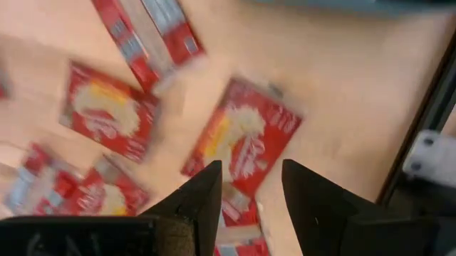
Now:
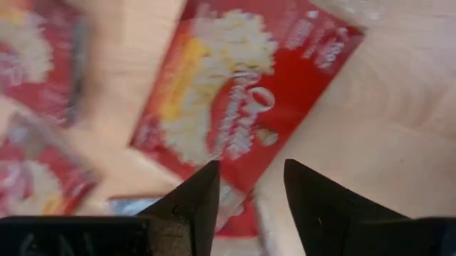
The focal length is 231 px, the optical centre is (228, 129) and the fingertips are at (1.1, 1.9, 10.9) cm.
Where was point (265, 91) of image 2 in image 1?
[260, 142]
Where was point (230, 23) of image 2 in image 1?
[243, 111]
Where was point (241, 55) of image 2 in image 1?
[248, 126]
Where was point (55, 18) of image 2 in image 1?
[145, 103]
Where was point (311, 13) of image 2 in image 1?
[280, 109]
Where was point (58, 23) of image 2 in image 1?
[147, 105]
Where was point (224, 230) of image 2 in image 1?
[239, 221]
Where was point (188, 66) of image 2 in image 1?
[220, 130]
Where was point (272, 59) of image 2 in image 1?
[263, 128]
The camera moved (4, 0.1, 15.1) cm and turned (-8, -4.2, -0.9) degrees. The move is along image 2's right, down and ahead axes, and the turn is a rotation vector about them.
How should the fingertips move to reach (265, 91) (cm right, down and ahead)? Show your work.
Match in image 1: (260, 142)
Lens distortion: small, but the shift is too small to rely on once the turn is undone
Depth ≈ 14.5 cm
Right of the camera = (x - centre x) · depth / focal length = (265 - 228) · 14.5 / 231 = 2.3 cm
Down from the camera = (y - centre y) · depth / focal length = (91 - 129) · 14.5 / 231 = -2.4 cm
From the fingertips = (right, down, depth) - fingertips = (2.3, -2.4, 14.5) - (1.1, 1.9, 10.9) = (1.2, -4.3, 3.6) cm
Would closing now pinch that exact spot? no
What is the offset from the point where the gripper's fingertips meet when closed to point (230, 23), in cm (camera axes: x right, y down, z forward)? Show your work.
Match in image 1: (243, 111)
Lens distortion: small
With the camera's turn undone = (243, 111) rotated by (8, 4.2, 0.9) degrees = (261, 78)
Parallax in y = 78 - 23 = 55 px
Pixels from centre = 78 - 129 = -51 px
Depth = (focal length · move down - pixels from centre · move ahead) / parallax = (231 · 0.1 - (-51) · 15.1) / 55 = (23.1 - (-770.1)) / 55 = 793.2 / 55 = 14.4 cm
Right of the camera = (x - centre x) · depth / focal length = (230 - 228) · 14.4 / 231 = 0.1 cm
Down from the camera = (y - centre y) · depth / focal length = (23 - 129) · 14.4 / 231 = -6.6 cm
From the fingertips = (right, down, depth) - fingertips = (0.1, -6.6, 14.4) - (1.1, 1.9, 10.9) = (-1.0, -8.5, 3.5) cm
Would closing now pinch that exact spot? no
